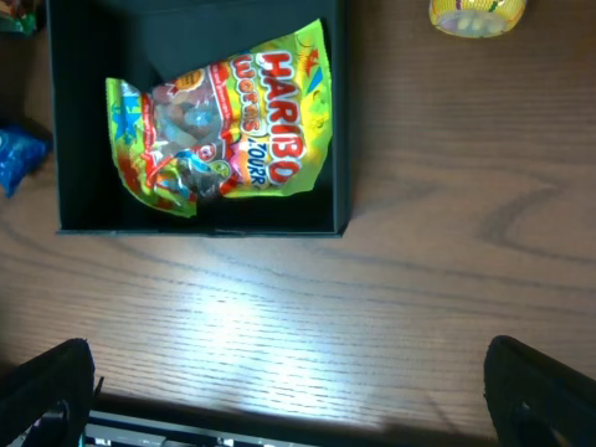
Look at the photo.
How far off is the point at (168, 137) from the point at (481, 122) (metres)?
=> 0.231
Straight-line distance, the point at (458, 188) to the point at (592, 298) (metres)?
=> 0.122
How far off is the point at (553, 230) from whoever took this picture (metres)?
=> 0.294
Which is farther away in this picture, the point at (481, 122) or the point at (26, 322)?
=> point at (26, 322)
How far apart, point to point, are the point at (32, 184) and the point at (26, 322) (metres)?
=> 0.135
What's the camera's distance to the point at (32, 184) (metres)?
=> 0.365
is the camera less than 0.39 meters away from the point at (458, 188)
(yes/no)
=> Yes.
